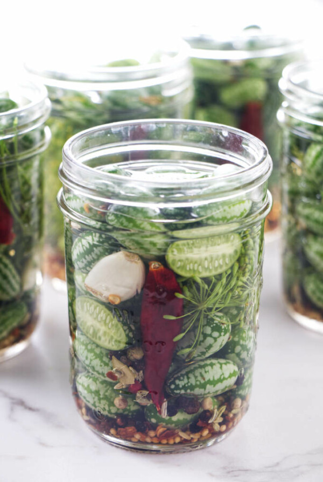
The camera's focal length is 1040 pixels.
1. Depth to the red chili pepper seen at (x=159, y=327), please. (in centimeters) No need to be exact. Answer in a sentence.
The red chili pepper seen at (x=159, y=327) has a depth from the camera of 43 cm.
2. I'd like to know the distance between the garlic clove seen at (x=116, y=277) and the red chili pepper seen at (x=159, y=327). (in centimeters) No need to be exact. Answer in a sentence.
A straight line from the garlic clove seen at (x=116, y=277) to the red chili pepper seen at (x=159, y=327) would be 3 cm long.
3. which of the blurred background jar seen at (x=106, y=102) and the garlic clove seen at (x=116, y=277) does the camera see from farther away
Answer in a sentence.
Of the pair the blurred background jar seen at (x=106, y=102) and the garlic clove seen at (x=116, y=277), the one farther out is the blurred background jar.
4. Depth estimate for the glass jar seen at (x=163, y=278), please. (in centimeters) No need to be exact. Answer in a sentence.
The estimated depth of the glass jar seen at (x=163, y=278) from the camera is 42 cm.
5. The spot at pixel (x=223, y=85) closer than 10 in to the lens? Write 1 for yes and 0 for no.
0
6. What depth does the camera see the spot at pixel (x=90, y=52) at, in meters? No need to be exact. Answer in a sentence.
The spot at pixel (x=90, y=52) is at a depth of 0.64 m.
